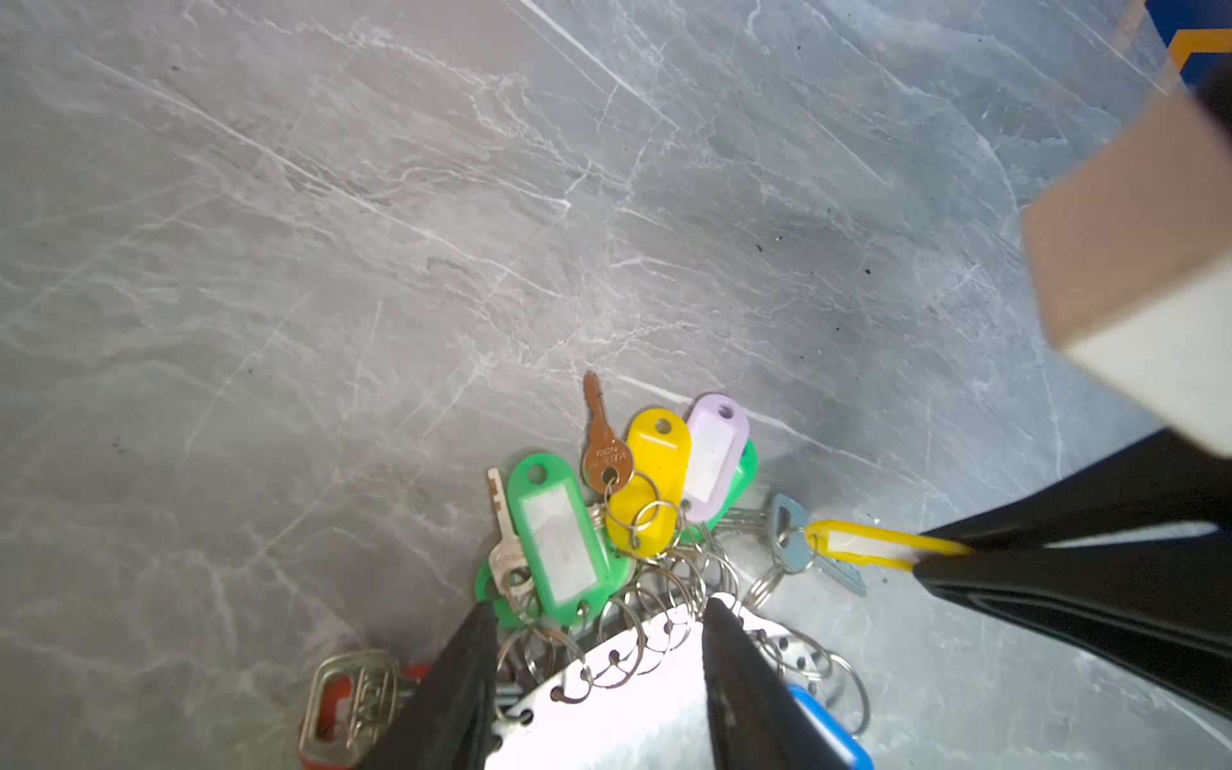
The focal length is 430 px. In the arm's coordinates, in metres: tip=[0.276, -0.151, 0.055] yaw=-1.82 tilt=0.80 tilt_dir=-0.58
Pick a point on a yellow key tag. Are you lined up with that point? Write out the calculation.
Yellow key tag: pixel (661, 442)
Going straight down, the gripper lands at: (556, 595)
Error right in the picture: about 0.036 m
Error up in the picture: about 0.044 m
Picture right, in the arm's axes = (cos(yaw), sin(yaw)) = (cos(-1.82), sin(-1.82)) = (-0.247, -0.969)
Picture up, in the arm's axes = (-sin(yaw), cos(yaw)) = (0.969, -0.247)
Move = error right * picture right + error up * picture up = 0.036 * (-0.247, -0.969) + 0.044 * (0.969, -0.247) = (0.034, -0.046) m
Target = tip + move = (0.276, -0.151) + (0.034, -0.046) = (0.310, -0.197) m
Distance to move = sqrt(0.034^2 + (-0.046)^2) = 0.057 m
Lined up (within 0.02 m)? 0.057 >= 0.02, so no
